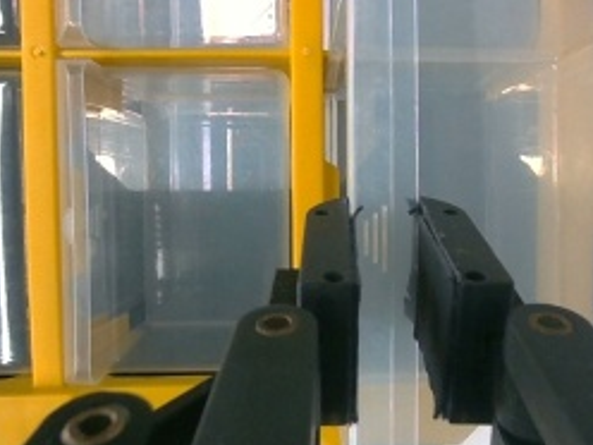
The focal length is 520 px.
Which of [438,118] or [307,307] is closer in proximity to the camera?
[307,307]

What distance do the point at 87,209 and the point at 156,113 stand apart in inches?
1.78

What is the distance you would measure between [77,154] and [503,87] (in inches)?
5.78

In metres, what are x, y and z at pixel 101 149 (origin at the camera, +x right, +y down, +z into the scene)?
(-0.070, -0.027, 0.193)

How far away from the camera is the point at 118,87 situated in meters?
0.200

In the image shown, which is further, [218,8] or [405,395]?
[218,8]

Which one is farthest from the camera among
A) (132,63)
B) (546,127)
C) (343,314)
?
(132,63)

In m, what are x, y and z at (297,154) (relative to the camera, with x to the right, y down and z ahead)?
(0.001, -0.025, 0.187)

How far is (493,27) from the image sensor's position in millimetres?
128

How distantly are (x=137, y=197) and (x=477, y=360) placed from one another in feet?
0.530

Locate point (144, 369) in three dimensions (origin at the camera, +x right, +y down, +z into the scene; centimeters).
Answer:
(-5.6, 5.5, 20.0)

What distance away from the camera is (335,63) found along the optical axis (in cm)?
18.0

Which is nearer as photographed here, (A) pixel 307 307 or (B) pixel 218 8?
(A) pixel 307 307

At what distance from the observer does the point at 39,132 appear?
0.619ft

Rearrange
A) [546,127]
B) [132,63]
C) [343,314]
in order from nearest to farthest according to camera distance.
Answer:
[343,314] → [546,127] → [132,63]

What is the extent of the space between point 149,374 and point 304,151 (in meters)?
0.101

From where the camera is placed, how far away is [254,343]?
0.066 metres

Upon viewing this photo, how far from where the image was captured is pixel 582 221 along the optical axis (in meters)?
0.159

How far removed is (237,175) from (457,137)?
85 millimetres

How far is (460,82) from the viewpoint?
163 millimetres

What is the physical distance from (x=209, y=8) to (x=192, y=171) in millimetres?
62

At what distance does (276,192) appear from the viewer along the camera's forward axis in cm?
20.4

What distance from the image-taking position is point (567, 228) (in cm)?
16.4
